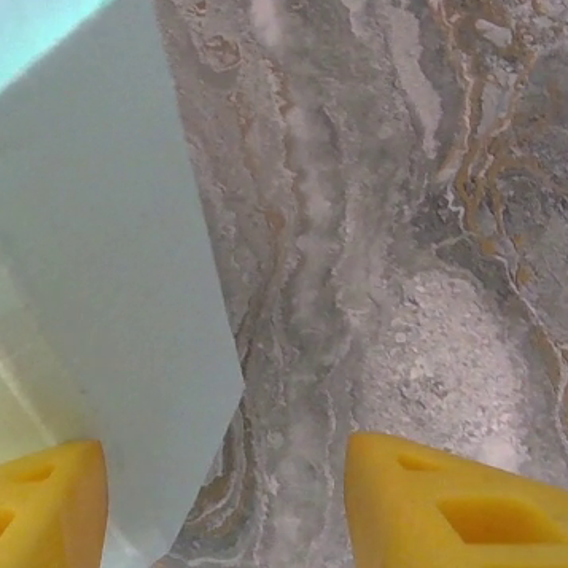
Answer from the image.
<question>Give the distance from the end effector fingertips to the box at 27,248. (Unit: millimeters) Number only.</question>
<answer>44</answer>
